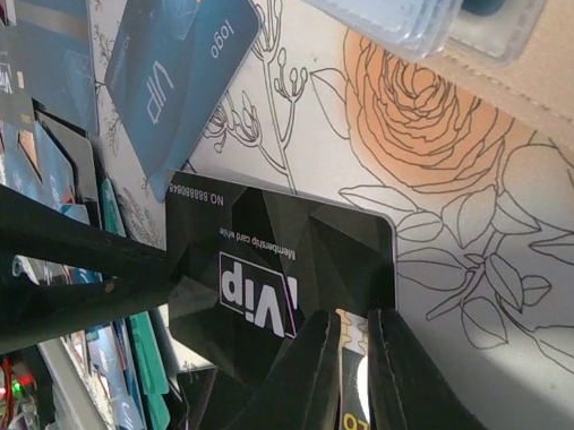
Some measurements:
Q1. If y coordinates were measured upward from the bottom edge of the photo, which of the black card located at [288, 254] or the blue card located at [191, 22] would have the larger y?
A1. the blue card

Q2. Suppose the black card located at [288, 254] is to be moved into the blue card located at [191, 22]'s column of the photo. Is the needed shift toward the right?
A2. no

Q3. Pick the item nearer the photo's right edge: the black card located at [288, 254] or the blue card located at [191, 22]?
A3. the black card

